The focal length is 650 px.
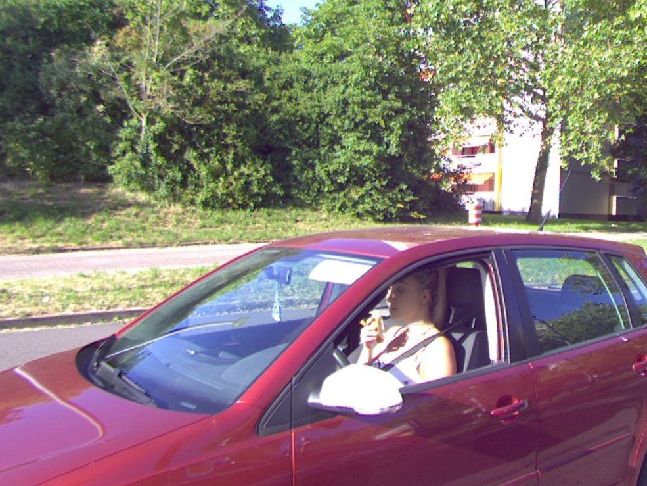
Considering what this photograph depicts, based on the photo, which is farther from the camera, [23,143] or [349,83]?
[349,83]

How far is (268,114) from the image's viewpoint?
2197 centimetres

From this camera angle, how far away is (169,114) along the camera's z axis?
20.1 meters

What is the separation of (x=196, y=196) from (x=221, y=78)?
4229mm

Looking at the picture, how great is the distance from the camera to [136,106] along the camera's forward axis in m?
20.3

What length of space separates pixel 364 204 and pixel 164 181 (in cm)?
632

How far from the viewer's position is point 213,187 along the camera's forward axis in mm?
20603

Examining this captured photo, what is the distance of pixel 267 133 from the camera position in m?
22.3

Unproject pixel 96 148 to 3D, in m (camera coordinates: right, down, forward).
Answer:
(-6.61, -2.72, 20.43)

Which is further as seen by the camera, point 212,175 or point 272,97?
point 272,97

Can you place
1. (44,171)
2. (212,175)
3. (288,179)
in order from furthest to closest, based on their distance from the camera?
1. (288,179)
2. (212,175)
3. (44,171)

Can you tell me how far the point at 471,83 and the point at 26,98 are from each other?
1403cm

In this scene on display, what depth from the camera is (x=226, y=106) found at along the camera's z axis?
2121cm

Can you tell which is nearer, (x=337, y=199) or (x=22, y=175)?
(x=22, y=175)

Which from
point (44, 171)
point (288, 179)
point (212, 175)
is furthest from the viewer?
point (288, 179)

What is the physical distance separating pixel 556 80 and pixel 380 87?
6203 mm

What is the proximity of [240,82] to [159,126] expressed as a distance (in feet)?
8.83

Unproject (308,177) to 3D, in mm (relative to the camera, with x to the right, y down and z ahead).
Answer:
(-456, -2101, 22151)

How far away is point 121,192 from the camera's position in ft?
65.3

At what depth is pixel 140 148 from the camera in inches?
794

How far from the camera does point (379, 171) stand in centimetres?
2291

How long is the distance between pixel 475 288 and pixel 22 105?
1930 centimetres

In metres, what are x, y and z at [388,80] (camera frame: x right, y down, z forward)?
(2.32, -5.53, 22.79)
